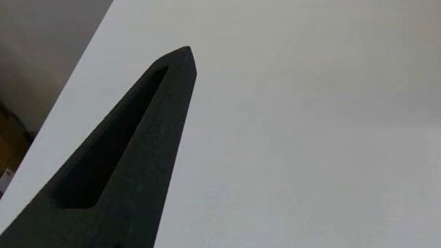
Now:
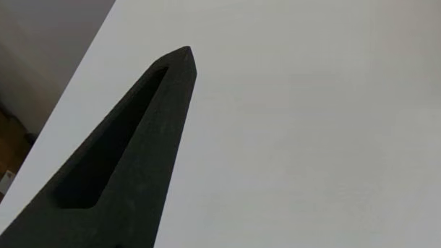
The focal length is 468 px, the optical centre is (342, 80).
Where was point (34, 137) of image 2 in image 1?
[33, 135]
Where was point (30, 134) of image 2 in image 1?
[29, 132]
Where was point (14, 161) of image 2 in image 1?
[13, 159]
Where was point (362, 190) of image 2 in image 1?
[362, 189]
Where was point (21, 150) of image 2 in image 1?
[20, 148]
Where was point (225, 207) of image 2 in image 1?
[224, 207]
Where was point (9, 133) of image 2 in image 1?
[8, 131]
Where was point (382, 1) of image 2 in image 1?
[381, 0]
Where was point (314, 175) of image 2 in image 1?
[313, 174]
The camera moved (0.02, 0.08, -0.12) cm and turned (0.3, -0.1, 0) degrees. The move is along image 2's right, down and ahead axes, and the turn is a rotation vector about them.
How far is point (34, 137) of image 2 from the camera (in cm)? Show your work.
In image 1: (33, 135)
Lens distortion: small
With the camera's turn undone = (33, 135) rotated by (-0.3, 0.1, 0) degrees = (34, 137)
Shift in x = 34 - 34 = 0 px, too small to triangulate
Estimated depth ~ 115.0 cm
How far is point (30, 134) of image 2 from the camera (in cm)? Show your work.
In image 1: (29, 132)
Lens distortion: small
With the camera's turn undone = (29, 132) rotated by (-0.3, 0.1, 0) degrees = (30, 134)
Shift in x = 30 - 30 = 0 px, too small to triangulate
Estimated depth ~ 114.2 cm
